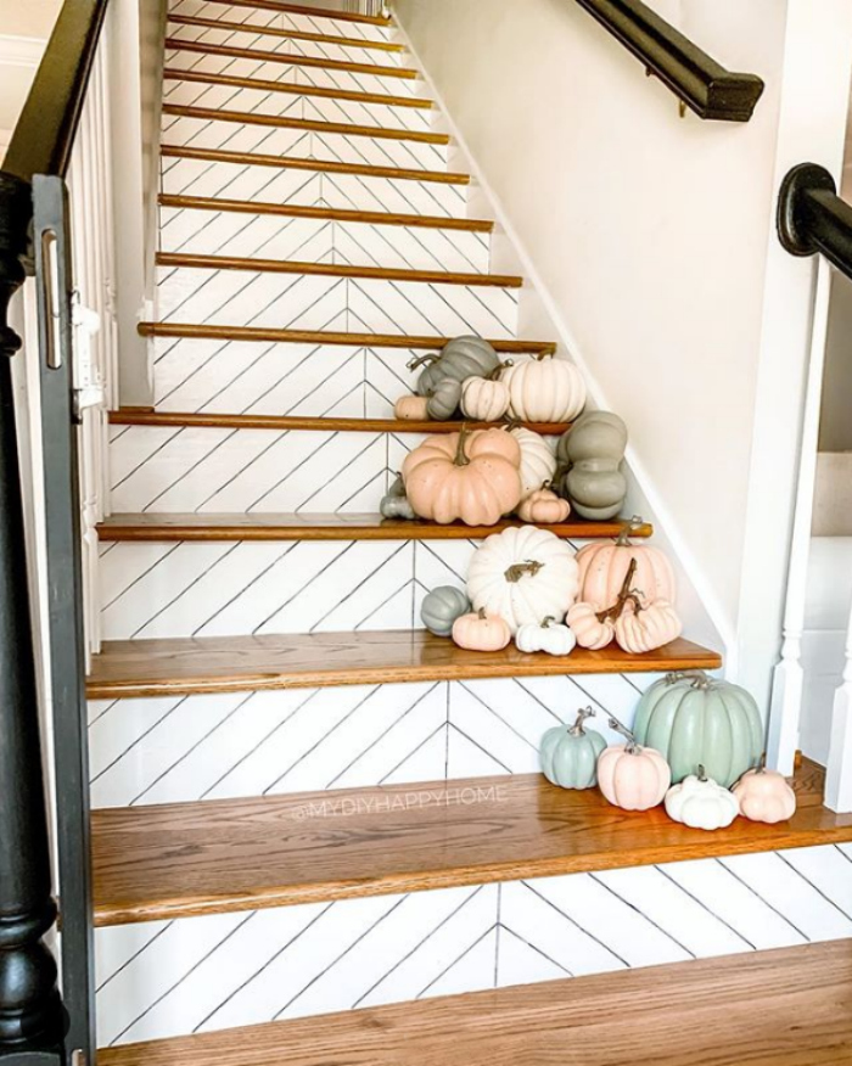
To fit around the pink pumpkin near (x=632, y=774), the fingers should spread 99 millimetres.
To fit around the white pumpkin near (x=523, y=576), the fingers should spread 173 millimetres.
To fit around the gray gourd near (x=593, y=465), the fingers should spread 108 millimetres.
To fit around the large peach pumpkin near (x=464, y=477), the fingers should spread 190 millimetres.
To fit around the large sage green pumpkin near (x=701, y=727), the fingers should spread 194 millimetres.
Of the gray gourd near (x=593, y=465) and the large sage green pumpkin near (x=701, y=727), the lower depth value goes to the large sage green pumpkin.
